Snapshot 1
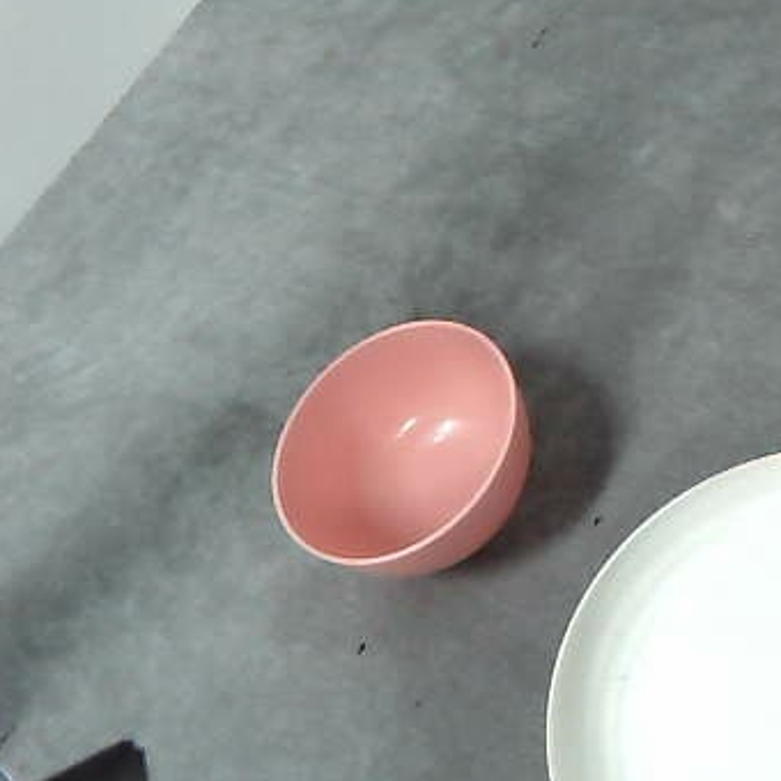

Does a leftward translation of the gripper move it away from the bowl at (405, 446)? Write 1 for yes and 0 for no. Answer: 0
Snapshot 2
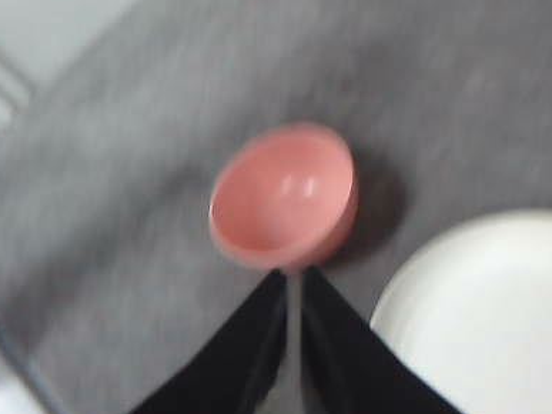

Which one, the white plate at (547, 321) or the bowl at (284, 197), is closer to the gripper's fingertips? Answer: The white plate
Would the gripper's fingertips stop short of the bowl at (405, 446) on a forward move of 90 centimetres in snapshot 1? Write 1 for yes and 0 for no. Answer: 0
